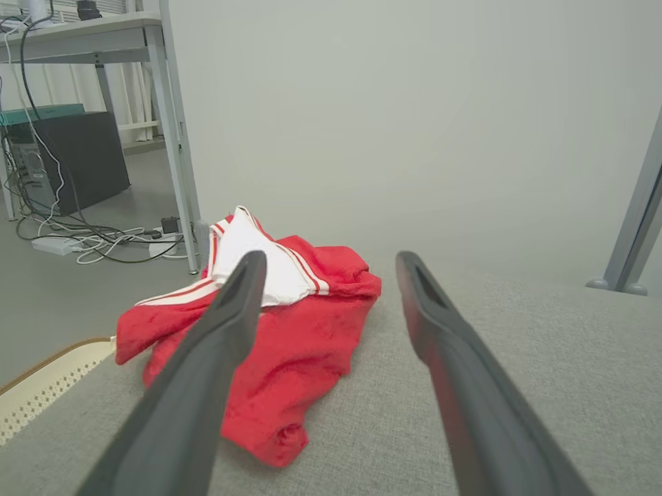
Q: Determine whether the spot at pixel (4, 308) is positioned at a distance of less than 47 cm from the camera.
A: No.
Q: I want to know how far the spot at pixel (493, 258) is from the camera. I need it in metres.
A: 0.722 m.
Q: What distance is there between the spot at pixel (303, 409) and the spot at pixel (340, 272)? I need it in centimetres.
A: 12.4 cm.
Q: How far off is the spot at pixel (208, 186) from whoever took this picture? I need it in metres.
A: 0.928 m.
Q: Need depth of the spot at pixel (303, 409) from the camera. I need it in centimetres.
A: 24.1 cm.
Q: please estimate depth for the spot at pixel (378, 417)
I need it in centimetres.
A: 24.8 cm.
